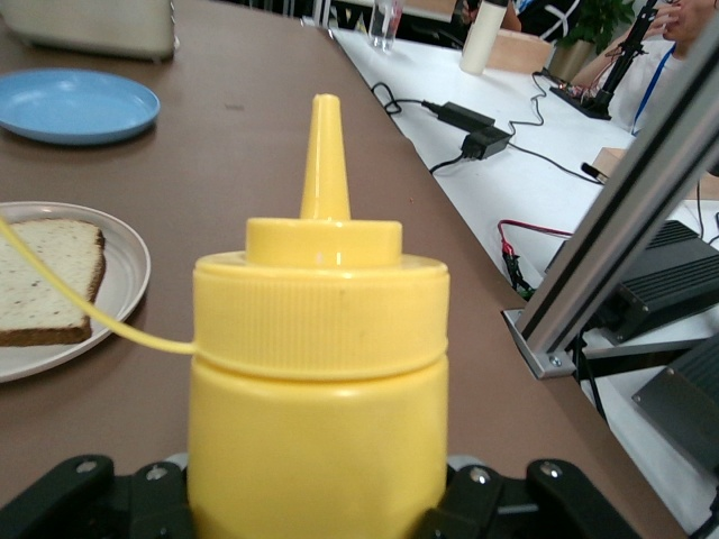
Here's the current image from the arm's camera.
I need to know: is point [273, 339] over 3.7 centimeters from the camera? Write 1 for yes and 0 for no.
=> 1
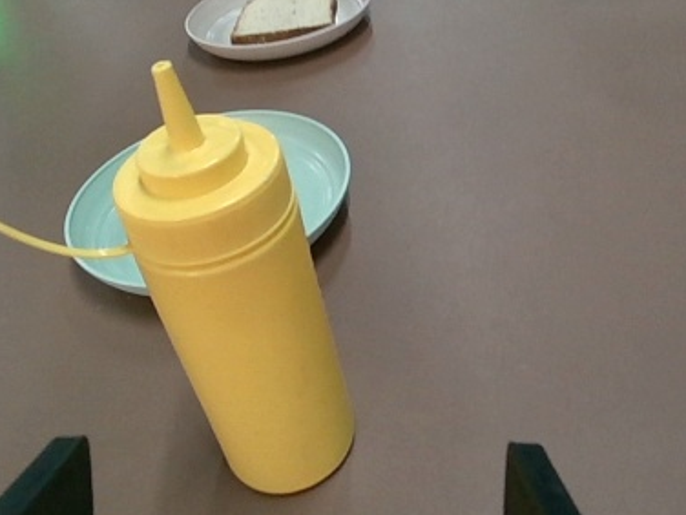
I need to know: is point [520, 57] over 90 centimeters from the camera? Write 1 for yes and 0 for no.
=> 0
